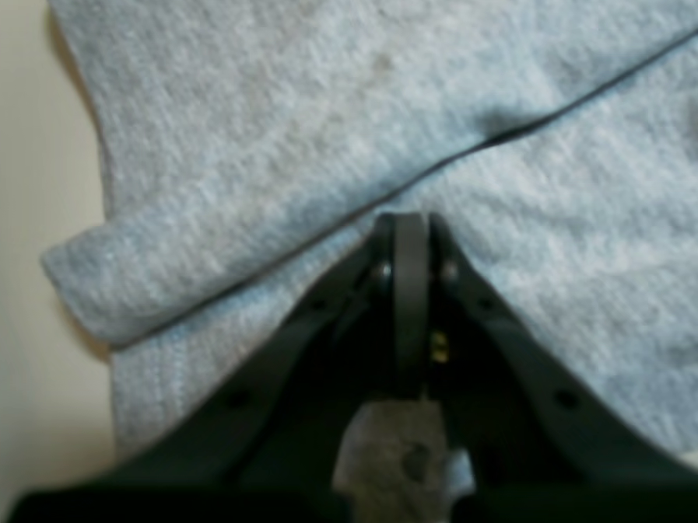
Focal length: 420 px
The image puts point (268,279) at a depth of 5.1 inches.
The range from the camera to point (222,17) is 5.6 inches.
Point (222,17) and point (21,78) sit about 3.1 inches from each other.
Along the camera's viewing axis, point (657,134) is 4.1 inches out.
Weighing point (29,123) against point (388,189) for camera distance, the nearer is point (388,189).
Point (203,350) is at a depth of 5.2 inches.
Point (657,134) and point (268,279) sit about 4.6 inches from each other.
